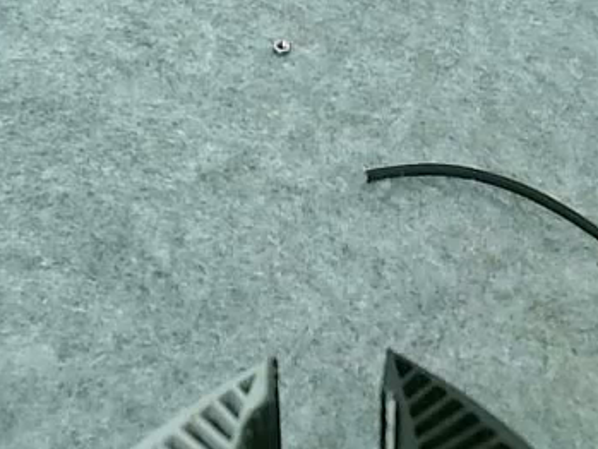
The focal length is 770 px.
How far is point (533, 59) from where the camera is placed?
0.28 meters

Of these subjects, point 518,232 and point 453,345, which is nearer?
point 453,345

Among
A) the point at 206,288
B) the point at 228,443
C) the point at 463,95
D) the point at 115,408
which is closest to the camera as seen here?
the point at 228,443

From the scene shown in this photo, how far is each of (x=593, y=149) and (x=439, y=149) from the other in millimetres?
57

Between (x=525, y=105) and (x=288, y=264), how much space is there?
108mm

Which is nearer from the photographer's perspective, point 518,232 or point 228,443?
point 228,443

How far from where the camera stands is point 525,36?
0.29 m

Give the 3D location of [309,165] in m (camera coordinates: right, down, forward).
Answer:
(0.003, -0.019, 0.245)

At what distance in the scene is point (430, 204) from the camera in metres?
0.24

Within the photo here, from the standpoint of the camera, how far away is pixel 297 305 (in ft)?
0.72

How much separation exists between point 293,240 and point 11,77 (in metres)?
0.10

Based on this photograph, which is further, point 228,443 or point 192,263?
point 192,263

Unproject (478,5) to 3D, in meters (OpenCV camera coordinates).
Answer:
(0.069, -0.083, 0.293)

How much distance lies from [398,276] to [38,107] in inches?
4.68

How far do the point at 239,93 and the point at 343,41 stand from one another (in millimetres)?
45

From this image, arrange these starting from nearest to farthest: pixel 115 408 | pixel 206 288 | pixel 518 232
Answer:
pixel 115 408 < pixel 206 288 < pixel 518 232

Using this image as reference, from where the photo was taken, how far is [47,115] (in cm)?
23.9

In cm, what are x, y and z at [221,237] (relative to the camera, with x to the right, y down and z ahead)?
(-2.2, 0.4, 22.7)

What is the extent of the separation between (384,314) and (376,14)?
12.0cm

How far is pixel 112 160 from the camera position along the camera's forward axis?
0.768ft

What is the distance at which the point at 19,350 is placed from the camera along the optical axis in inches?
7.98

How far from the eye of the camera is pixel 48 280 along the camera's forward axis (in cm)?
21.4

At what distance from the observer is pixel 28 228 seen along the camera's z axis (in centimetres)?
22.0
